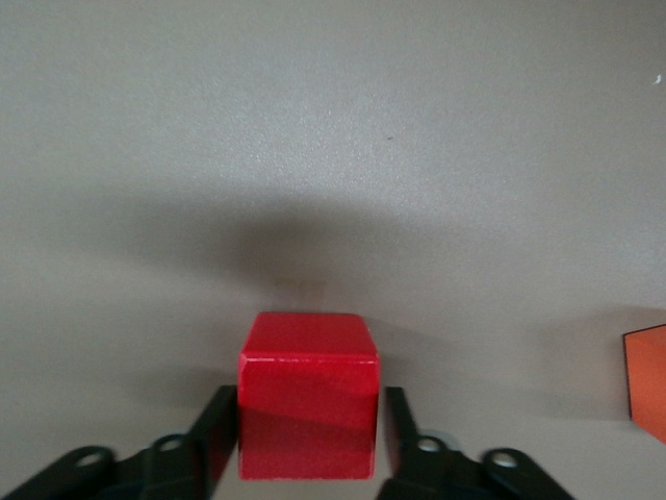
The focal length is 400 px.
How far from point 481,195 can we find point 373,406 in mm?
110

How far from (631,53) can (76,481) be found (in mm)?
265

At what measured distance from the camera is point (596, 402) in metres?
0.213

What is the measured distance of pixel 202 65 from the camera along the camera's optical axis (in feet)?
0.564

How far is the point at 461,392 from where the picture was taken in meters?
0.206

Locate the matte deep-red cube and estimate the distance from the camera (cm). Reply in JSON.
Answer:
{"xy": [307, 410], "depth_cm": 14.4}

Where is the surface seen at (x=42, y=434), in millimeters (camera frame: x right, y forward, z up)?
(-140, 190, -86)

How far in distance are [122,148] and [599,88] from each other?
22.0 centimetres

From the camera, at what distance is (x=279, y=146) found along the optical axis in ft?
0.590

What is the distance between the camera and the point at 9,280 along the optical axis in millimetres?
178

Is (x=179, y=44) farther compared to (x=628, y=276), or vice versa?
(x=628, y=276)

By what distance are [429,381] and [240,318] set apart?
9.9 cm

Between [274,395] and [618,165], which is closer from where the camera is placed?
[274,395]

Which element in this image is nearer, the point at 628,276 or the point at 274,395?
the point at 274,395

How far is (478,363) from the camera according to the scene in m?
0.204

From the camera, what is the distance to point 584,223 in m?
0.198

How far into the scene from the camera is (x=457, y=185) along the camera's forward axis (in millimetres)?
189

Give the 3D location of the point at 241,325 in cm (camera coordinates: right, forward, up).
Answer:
(-4.5, 19.1, -3.4)
